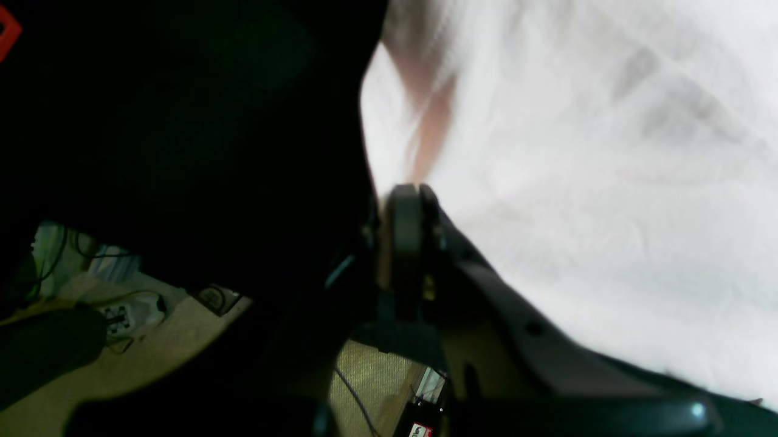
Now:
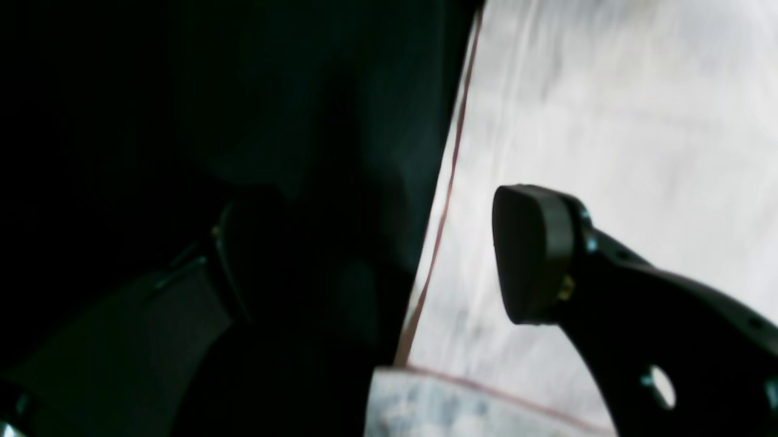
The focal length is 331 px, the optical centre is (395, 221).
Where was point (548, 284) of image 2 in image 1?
on the gripper
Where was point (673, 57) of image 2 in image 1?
out of view
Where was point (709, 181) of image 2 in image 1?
out of view
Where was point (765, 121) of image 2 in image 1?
out of view
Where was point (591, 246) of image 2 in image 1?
on the gripper
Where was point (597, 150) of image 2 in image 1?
out of view
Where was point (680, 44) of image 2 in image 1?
out of view
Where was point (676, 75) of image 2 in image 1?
out of view
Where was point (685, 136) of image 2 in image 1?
out of view
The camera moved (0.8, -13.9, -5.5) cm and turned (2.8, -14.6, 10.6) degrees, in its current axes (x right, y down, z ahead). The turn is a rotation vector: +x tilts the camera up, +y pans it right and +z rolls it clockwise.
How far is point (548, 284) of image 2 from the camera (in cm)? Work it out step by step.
Same point in image 1: it moves with the camera, so can't triangulate
Estimated depth ≈ 7.4 cm
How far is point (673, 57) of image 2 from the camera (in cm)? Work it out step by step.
Same point in image 1: out of view, so can't triangulate
Estimated depth ≈ 16.2 cm
